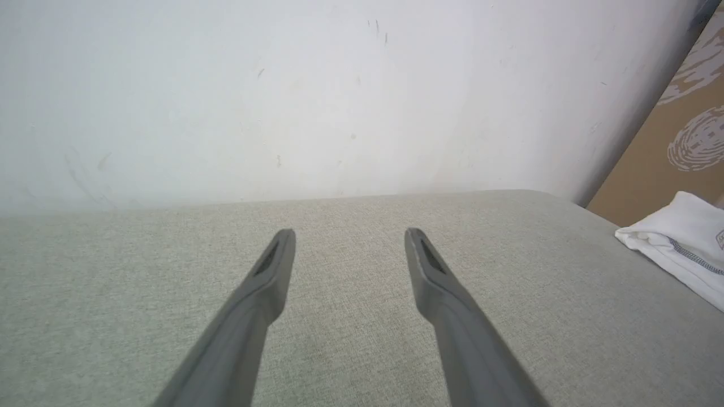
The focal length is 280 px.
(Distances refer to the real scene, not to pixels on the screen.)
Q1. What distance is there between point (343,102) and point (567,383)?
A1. 40.3 cm.

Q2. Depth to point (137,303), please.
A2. 18.5 cm.

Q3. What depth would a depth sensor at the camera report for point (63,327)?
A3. 16.2 cm.

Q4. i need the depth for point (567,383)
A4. 17.8 cm.

